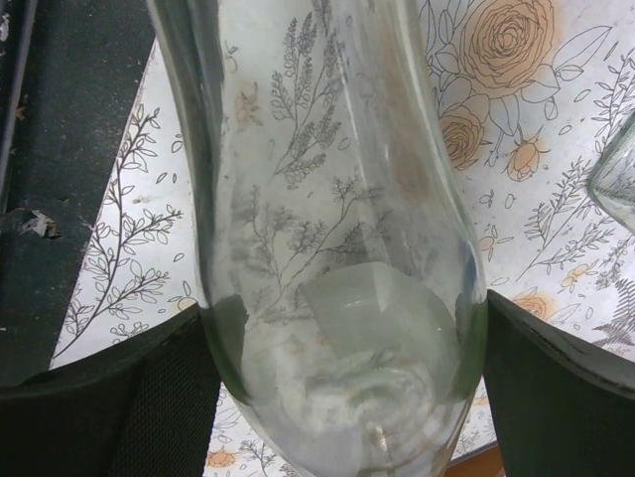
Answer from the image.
Prompt: Not the pixel distance, the real one: how far is pixel (x=365, y=118) from pixel (x=15, y=148)?
A) 7.2 centimeters
B) 12.8 centimeters
Response: B)

Prompt: In this picture, how far from the camera is pixel (x=116, y=416)?
A) 7.6 centimeters
B) 3.4 centimeters
C) 2.3 centimeters
D) 5.1 centimeters
Response: A)

Prompt: depth from camera for pixel (x=483, y=352)
A) 9.0 centimeters
B) 12.8 centimeters
Response: B)

